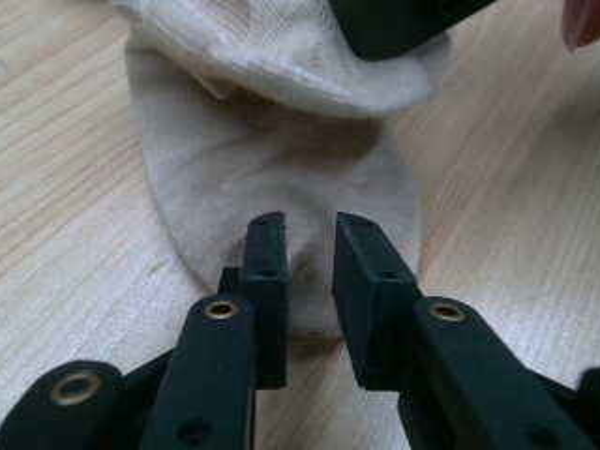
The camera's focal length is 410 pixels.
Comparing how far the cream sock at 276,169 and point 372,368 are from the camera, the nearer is point 372,368.
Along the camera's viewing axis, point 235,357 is 55 millimetres out.
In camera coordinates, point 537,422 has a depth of 48 millimetres.
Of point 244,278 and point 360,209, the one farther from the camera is point 360,209.
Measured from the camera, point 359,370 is 77 millimetres away.
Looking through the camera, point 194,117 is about 124 millimetres away.
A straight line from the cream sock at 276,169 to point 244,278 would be 55 millimetres long.
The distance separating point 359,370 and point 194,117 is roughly 89 millimetres.
